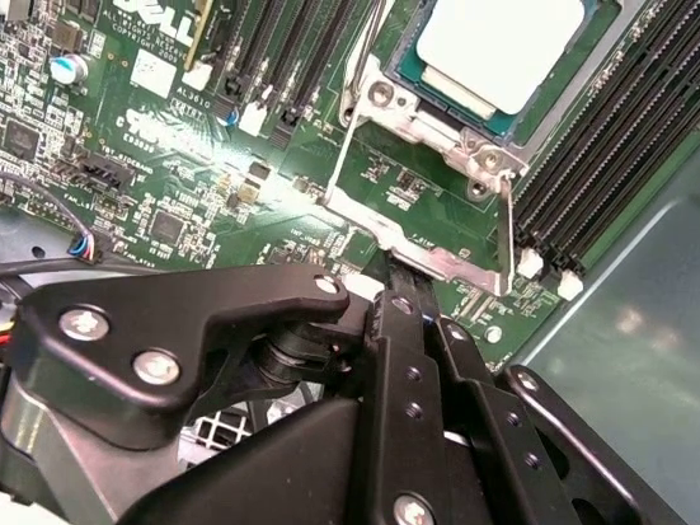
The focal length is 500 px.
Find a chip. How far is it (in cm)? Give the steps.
Location: (20, 140)
Edges: (16, 155), (25, 126)
Size in the image = √((25 - 16)² + (155 - 126)²) = 30 px
True size ≈ 1.1 cm
Depth = focal length · true size / size in the image = 500 · 1.1 / 30 = 18.3 cm
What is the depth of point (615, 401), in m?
0.183
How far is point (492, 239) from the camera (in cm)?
20.5
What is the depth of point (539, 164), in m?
0.188
